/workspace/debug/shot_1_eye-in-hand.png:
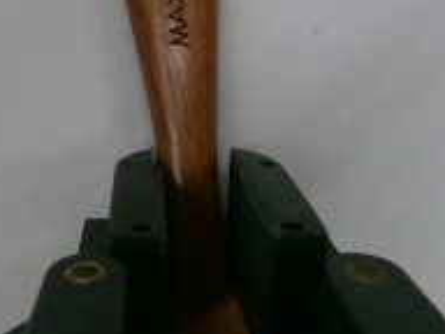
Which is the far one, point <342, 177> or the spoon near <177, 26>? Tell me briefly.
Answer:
I'd go with point <342, 177>.
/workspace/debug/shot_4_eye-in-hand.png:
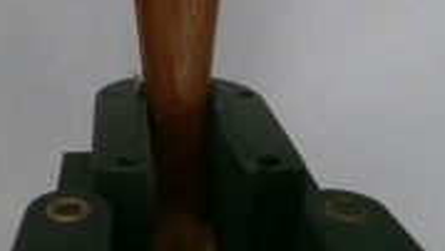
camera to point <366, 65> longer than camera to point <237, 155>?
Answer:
yes
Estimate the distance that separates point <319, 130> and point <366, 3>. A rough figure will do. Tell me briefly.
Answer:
4 centimeters
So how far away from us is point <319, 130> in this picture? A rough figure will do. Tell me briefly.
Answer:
I'd estimate 16 centimeters.
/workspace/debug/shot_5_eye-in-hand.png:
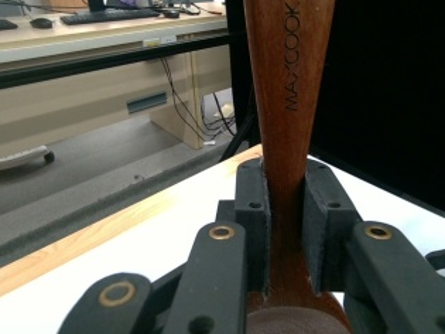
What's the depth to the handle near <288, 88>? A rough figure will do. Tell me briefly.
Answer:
8 centimeters.
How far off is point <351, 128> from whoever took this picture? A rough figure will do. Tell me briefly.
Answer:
The camera is 141 centimeters from point <351, 128>.
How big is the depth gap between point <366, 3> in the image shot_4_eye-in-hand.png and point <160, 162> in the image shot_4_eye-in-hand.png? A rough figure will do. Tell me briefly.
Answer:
Roughly 7 centimeters.
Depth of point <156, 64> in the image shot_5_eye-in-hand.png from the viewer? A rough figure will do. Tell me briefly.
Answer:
148 centimeters or so.
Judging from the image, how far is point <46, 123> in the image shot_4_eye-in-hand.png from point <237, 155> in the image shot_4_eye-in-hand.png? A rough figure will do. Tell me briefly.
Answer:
It's about 8 centimeters.
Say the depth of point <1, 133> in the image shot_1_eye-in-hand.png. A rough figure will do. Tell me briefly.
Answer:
I'd say 10 centimeters.
